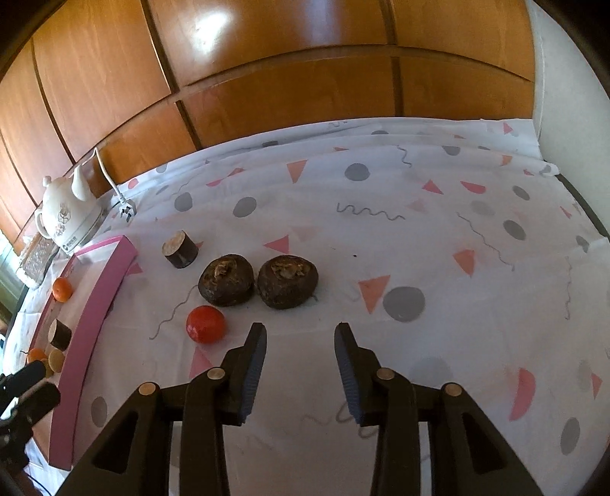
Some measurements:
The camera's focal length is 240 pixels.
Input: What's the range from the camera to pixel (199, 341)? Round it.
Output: Somewhere near 15 cm.
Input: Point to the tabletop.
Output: (419, 237)
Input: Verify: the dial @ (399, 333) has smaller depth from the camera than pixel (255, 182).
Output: There isn't a dial in this view.
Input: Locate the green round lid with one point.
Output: I don't see the green round lid anywhere in the frame.
